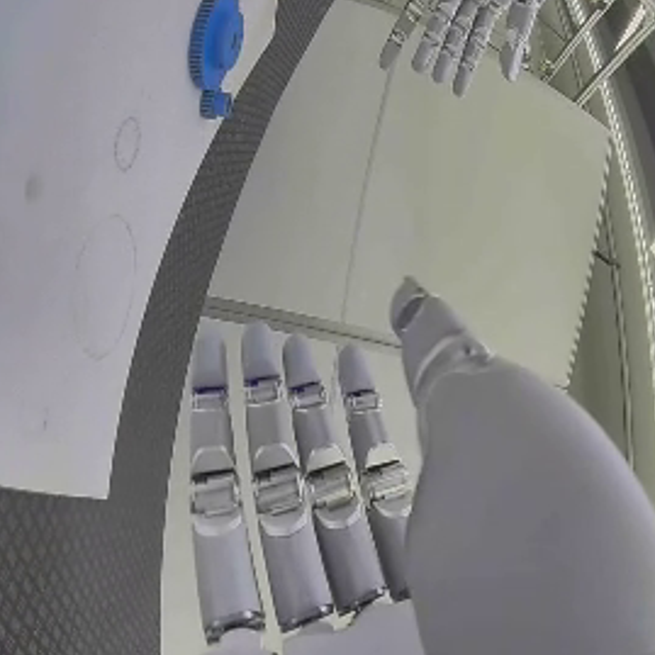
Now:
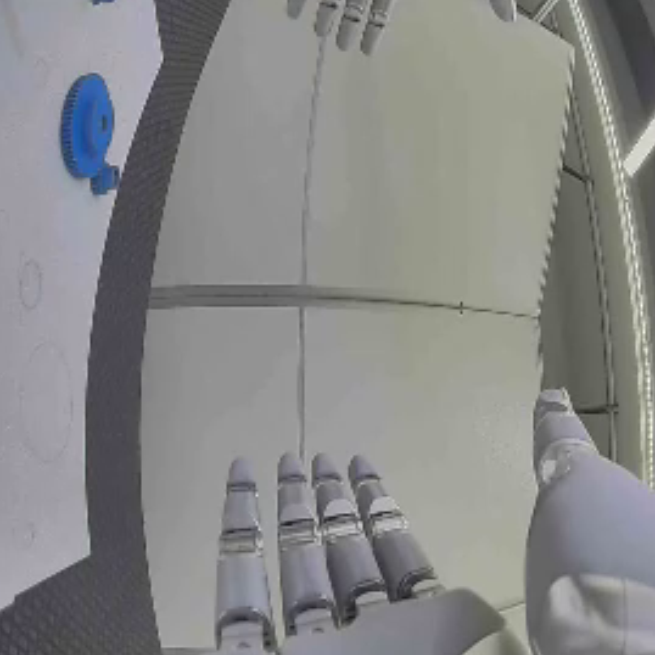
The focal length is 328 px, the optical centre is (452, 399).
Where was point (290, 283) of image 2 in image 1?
[330, 318]
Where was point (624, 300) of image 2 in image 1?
[646, 379]
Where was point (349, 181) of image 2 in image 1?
[398, 228]
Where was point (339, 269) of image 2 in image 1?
[380, 312]
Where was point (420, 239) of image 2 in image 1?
[460, 296]
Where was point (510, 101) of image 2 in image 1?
[552, 175]
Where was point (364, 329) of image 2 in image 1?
[398, 376]
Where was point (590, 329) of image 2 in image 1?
[611, 411]
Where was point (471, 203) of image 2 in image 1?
[511, 268]
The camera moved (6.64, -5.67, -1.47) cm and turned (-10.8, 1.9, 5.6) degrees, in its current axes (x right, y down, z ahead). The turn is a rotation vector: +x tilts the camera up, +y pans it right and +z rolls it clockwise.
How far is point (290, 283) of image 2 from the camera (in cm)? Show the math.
Match in image 1: (330, 318)
Lens distortion: too large to triangulate
Depth by eye ≈ 95.2 cm
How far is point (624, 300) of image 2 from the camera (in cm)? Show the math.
Match in image 1: (646, 379)
Lens distortion: too large to triangulate
Depth by eye ≈ 206.6 cm
